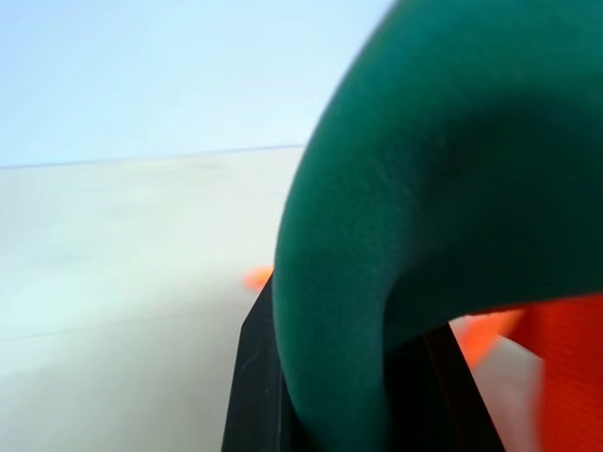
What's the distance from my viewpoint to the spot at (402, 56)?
0.046 metres
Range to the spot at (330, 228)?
0.053 metres
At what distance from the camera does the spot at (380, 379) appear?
0.060 metres
